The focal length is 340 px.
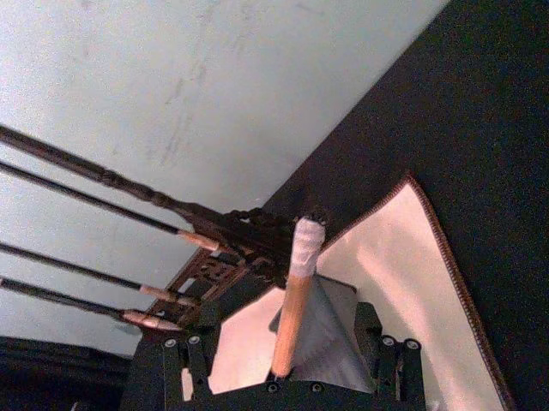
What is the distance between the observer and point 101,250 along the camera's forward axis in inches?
24.52

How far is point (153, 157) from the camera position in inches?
17.91

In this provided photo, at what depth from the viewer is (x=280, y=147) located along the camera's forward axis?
442 mm

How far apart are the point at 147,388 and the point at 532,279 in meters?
0.74

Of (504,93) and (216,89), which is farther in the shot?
(216,89)

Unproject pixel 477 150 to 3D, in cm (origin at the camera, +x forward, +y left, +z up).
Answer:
(22.6, -13.8, 3.8)

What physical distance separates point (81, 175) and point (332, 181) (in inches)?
9.44

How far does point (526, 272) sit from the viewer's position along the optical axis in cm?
17.4

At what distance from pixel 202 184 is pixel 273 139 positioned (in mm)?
132

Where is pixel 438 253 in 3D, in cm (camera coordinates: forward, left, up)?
(21.9, -10.8, -3.1)

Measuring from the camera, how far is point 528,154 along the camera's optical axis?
195 mm

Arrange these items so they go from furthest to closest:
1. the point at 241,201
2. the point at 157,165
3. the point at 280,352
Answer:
the point at 241,201
the point at 157,165
the point at 280,352

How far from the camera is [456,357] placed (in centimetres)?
18.5

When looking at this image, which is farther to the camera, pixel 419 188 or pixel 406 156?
pixel 406 156

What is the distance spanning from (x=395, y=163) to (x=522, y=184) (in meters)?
0.11

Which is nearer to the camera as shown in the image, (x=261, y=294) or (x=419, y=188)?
(x=419, y=188)

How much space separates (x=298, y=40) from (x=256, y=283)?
282 mm

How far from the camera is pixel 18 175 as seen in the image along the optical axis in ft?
0.80

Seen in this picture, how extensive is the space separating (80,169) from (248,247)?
0.488 ft

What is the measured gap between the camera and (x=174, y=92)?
1.259 ft

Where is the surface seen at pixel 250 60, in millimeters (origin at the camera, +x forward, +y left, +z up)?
(356, 23, 154)

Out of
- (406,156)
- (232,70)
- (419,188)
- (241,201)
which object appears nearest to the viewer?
(419,188)

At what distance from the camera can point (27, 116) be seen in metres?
0.41
